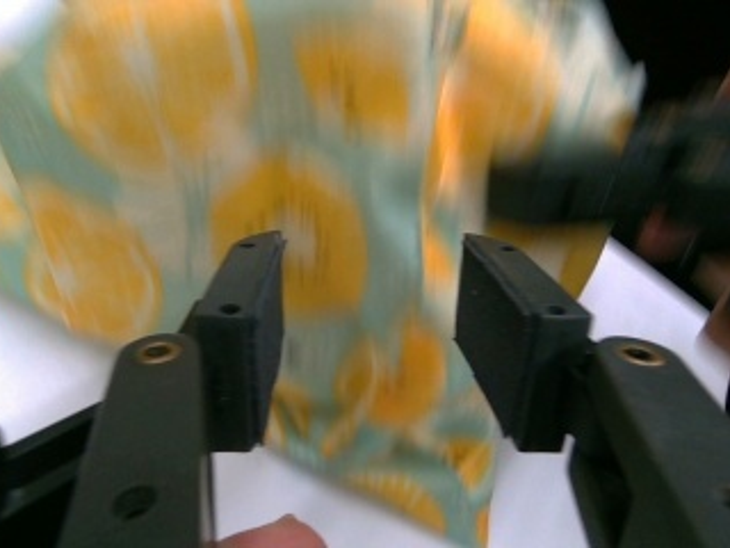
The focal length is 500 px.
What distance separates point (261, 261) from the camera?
0.088 m

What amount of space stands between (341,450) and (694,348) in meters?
0.262

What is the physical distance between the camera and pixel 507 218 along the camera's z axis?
138 millimetres

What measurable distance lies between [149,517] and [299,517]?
0.124m

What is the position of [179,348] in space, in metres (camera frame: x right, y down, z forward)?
(-0.026, 0.010, 0.067)

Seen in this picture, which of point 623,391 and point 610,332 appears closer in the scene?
point 623,391

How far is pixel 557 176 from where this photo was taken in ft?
0.420

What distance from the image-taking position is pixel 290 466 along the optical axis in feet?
0.538

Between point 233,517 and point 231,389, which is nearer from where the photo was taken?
point 231,389

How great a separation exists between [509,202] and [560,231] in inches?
0.62

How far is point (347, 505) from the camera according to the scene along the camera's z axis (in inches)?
6.43

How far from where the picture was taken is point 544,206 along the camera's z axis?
5.17 inches

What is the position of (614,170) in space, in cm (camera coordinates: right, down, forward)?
(6.4, -2.7, 12.9)

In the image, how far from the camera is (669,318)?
33.1cm

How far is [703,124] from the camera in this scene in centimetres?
14.5

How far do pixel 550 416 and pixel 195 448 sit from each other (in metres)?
0.058

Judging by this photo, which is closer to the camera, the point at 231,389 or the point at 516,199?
the point at 231,389

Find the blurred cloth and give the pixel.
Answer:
[313,138]
